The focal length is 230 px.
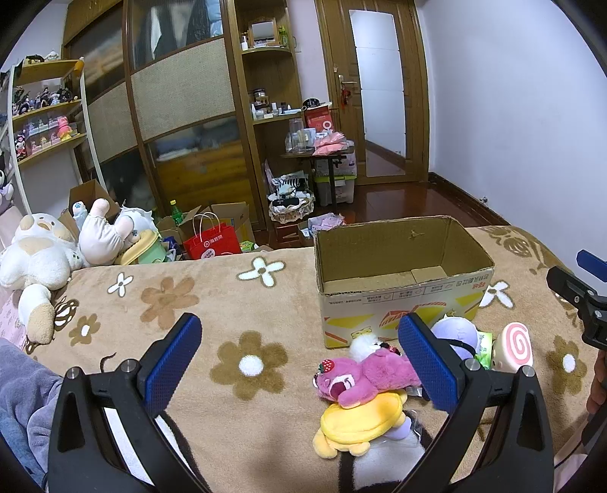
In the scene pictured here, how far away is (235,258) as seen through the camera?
1.722ft

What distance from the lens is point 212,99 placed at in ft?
3.408

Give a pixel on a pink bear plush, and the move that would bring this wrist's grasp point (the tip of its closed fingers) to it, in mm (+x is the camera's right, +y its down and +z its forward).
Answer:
(364, 376), offset (65, 95, 74)

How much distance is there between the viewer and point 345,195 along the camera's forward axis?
1.650 m

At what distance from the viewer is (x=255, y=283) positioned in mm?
443

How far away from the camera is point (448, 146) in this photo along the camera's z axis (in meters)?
1.572

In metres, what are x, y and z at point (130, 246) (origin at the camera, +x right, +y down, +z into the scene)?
(-0.641, -0.005, 0.716)

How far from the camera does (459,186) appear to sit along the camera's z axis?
1.580 m

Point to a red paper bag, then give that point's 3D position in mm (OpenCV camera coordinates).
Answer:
(211, 243), at (-386, -19, 963)

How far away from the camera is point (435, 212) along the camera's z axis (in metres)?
1.507

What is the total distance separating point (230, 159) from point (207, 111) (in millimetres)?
337

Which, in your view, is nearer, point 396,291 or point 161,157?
point 396,291

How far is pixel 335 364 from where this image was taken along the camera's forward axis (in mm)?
224

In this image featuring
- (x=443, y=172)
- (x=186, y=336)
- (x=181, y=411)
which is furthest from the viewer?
(x=443, y=172)

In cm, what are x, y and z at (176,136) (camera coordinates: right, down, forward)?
(-77.9, -70.2, 120.9)

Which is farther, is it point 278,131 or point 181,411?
point 278,131

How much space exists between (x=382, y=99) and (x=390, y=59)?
1.314ft

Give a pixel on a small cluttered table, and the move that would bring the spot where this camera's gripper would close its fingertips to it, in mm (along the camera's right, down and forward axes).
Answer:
(323, 152), offset (112, -506, 959)

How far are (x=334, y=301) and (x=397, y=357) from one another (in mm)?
91

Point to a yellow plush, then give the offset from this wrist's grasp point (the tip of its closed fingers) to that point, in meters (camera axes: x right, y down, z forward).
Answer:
(360, 425), offset (0.056, 0.130, 0.035)

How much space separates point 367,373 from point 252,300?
0.254 meters

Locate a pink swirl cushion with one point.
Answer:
(512, 345)
